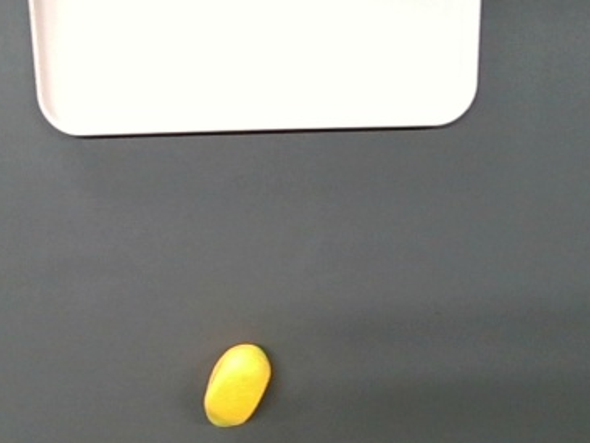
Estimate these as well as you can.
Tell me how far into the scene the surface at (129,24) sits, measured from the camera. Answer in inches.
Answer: Approximately 20.8 in.
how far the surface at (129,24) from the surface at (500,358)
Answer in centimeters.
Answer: About 44.3 cm, straight-line.
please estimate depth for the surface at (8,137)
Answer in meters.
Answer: 0.530 m.
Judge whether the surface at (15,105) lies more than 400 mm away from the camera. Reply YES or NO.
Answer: YES
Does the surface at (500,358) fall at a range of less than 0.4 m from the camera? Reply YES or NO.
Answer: NO
